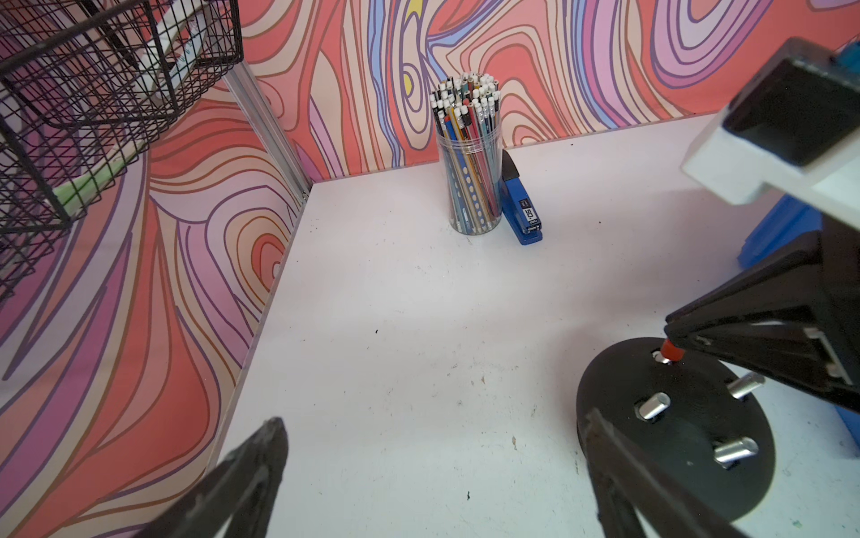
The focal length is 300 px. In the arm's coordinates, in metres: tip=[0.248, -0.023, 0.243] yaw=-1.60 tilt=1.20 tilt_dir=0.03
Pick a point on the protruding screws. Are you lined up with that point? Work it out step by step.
Protruding screws: pixel (654, 406)
Spot straight below the gripper: (469, 508)
Error right in the picture ≈ 0.129 m
Error up in the picture ≈ 0.039 m
Picture right, in the arm's axes = (cos(yaw), sin(yaw)) = (cos(-1.60), sin(-1.60)) = (-0.029, -1.000)
Picture up, in the arm's axes = (-sin(yaw), cos(yaw)) = (1.000, -0.029)
Move = error right × picture right + error up × picture up = 0.129 × (-0.029, -1.000) + 0.039 × (1.000, -0.029) = (0.035, -0.130) m
Goal = tip + move = (0.248, -0.023) + (0.035, -0.130) = (0.283, -0.153) m
Length of the move = √(0.035² + (-0.130)²) = 0.135 m
Lined up (within 0.02 m)? 0.135 ≥ 0.02, so no
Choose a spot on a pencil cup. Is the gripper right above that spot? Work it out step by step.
Pencil cup: pixel (470, 154)
Spot straight below the gripper: (469, 508)
Error right in the picture ≈ 0.034 m
Error up in the picture ≈ 0.312 m
Picture right, in the arm's axes = (cos(yaw), sin(yaw)) = (cos(-1.60), sin(-1.60)) = (-0.029, -1.000)
Picture up, in the arm's axes = (-sin(yaw), cos(yaw)) = (1.000, -0.029)
Move = error right × picture right + error up × picture up = 0.034 × (-0.029, -1.000) + 0.312 × (1.000, -0.029) = (0.311, -0.043) m
Goal = tip + move = (0.248, -0.023) + (0.311, -0.043) = (0.559, -0.066) m
Length of the move = √(0.311² + (-0.043)²) = 0.314 m
Lined up (within 0.02 m)? 0.314 ≥ 0.02, so no
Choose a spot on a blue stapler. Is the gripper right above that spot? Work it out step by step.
Blue stapler: pixel (519, 205)
Spot straight below the gripper: (469, 508)
Error right in the picture ≈ 0.101 m
Error up in the picture ≈ 0.318 m
Picture right, in the arm's axes = (cos(yaw), sin(yaw)) = (cos(-1.60), sin(-1.60)) = (-0.029, -1.000)
Picture up, in the arm's axes = (-sin(yaw), cos(yaw)) = (1.000, -0.029)
Move = error right × picture right + error up × picture up = 0.101 × (-0.029, -1.000) + 0.318 × (1.000, -0.029) = (0.315, -0.110) m
Goal = tip + move = (0.248, -0.023) + (0.315, -0.110) = (0.563, -0.133) m
Length of the move = √(0.315² + (-0.110)²) = 0.334 m
Lined up (within 0.02 m)? 0.334 ≥ 0.02, so no
